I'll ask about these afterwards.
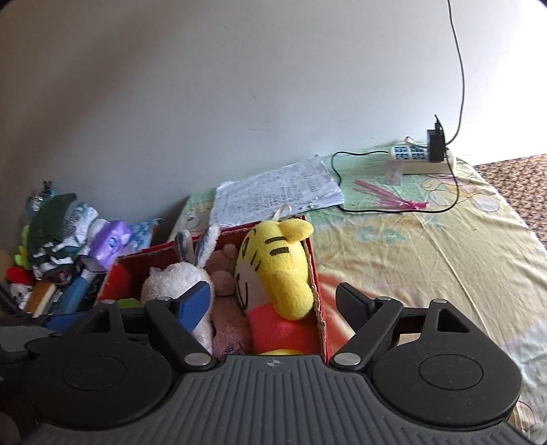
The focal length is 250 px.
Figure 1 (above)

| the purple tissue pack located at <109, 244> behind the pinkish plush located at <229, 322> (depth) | 359 millimetres |
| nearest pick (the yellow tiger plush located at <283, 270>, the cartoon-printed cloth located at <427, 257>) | the yellow tiger plush |
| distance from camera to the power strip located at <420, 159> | 512 millimetres |
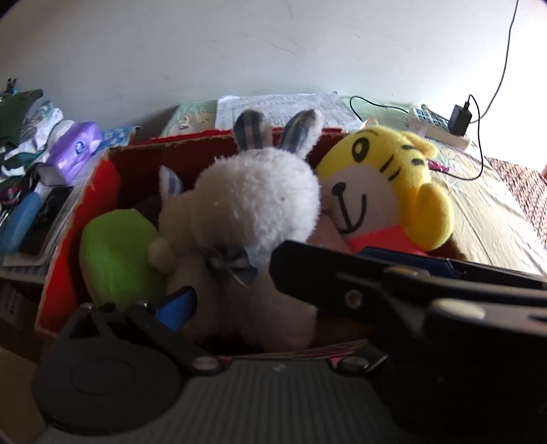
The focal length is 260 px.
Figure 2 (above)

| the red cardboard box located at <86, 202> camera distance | 171 millimetres |
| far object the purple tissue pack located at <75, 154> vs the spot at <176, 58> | the spot at <176, 58> |
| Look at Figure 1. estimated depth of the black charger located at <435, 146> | 464 millimetres |
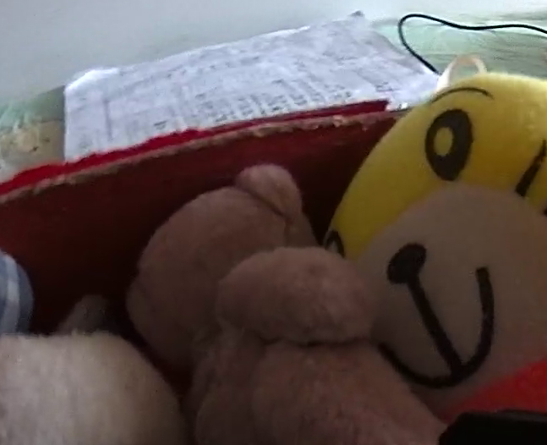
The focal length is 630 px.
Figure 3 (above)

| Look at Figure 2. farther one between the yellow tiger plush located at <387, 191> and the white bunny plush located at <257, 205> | the yellow tiger plush |
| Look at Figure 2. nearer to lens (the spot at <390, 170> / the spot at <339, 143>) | the spot at <390, 170> |
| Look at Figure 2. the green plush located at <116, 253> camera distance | 147 millimetres |
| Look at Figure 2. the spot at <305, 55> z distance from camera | 505 millimetres |
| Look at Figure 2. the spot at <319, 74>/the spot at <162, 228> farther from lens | the spot at <319, 74> |
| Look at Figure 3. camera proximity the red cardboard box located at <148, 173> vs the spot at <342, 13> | the red cardboard box located at <148, 173> |
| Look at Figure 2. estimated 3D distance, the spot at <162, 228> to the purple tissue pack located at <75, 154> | 430 millimetres |
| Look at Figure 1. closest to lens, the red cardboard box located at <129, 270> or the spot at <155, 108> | the red cardboard box located at <129, 270> |
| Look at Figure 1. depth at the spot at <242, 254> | 256 millimetres |
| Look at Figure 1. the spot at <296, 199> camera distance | 547 millimetres |
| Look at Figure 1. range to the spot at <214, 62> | 534 millimetres |
